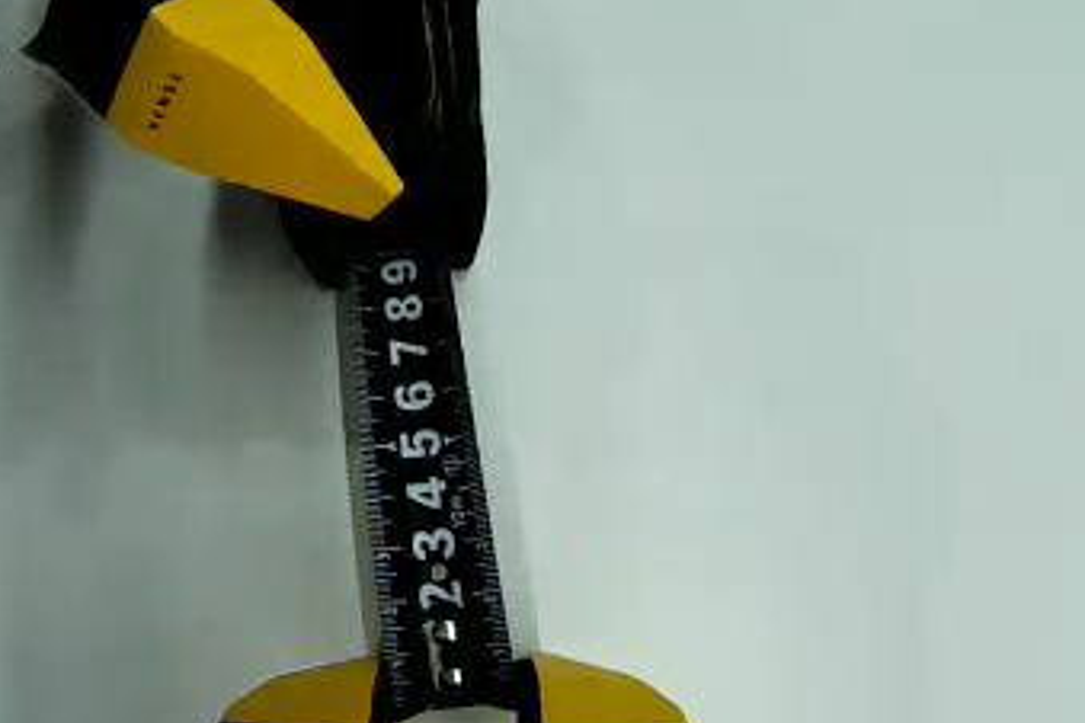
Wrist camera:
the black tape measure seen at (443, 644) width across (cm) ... 2.3
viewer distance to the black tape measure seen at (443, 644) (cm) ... 10.8
